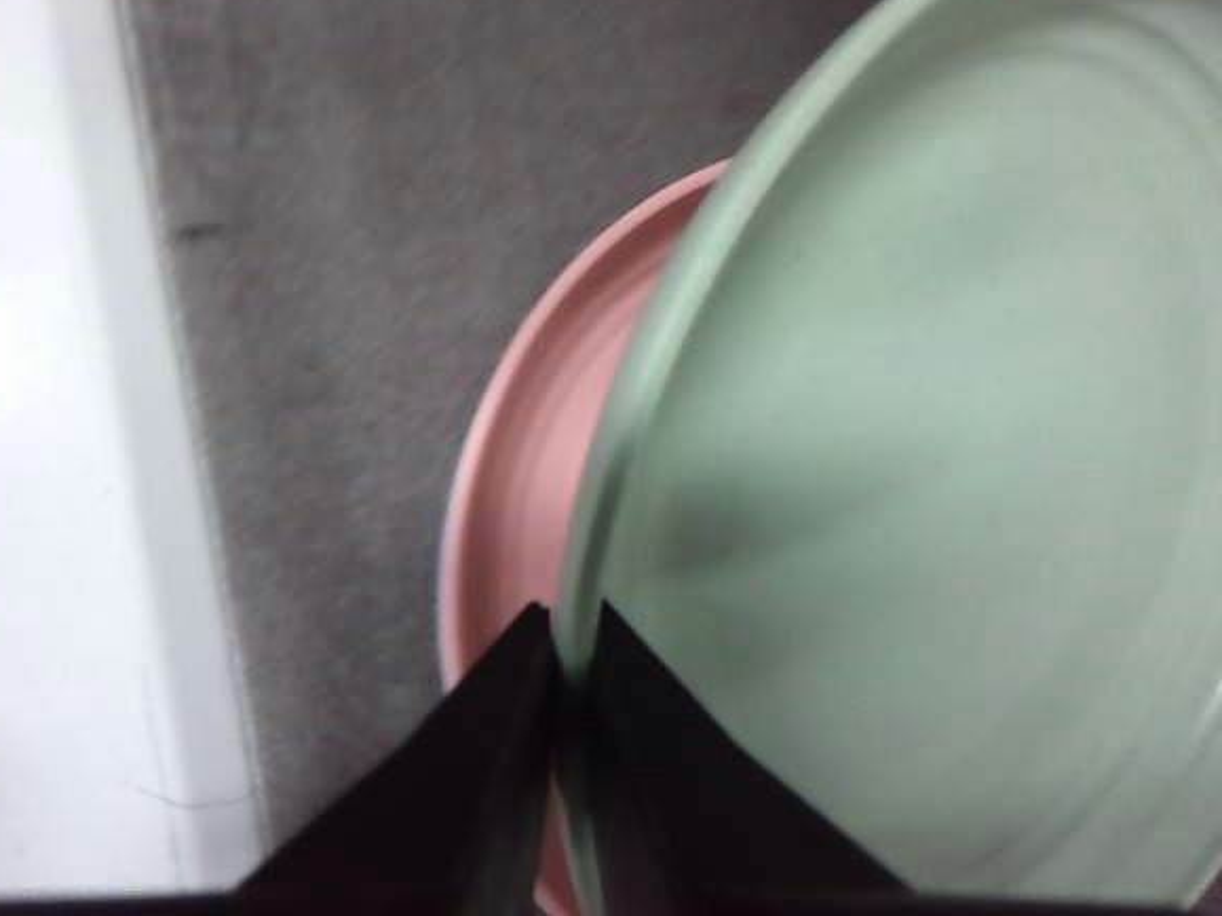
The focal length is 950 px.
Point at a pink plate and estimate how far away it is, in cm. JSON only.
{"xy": [520, 467], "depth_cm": 21.0}
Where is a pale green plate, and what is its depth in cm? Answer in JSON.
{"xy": [900, 503], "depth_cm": 15.2}
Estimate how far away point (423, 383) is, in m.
0.223
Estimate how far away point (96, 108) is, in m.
0.208
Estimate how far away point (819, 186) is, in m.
0.121
